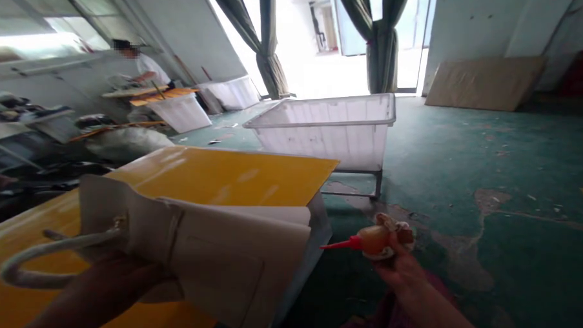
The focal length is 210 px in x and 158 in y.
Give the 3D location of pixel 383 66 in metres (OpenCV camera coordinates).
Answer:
(1.329, -1.874, 2.915)

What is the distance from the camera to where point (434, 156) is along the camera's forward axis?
5.125 ft

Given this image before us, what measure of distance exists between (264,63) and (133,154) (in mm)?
2743

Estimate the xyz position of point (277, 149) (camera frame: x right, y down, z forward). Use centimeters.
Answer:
(-6.5, -10.0, 111.4)

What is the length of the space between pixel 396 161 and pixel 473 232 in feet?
2.935

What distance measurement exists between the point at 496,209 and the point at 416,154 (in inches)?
32.15

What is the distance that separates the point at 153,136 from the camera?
10.142ft

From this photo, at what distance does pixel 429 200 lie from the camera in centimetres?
114.5

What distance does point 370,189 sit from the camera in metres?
1.360

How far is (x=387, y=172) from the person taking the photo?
1.534 metres

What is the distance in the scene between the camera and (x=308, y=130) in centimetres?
95.8

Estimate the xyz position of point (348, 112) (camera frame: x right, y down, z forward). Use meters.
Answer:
(0.358, -0.420, 1.261)

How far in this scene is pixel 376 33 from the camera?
2.779 metres

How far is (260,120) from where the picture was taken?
1215 mm

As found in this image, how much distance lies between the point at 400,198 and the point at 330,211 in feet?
1.580

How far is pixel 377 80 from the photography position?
3.067m

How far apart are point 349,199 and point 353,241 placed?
1027mm
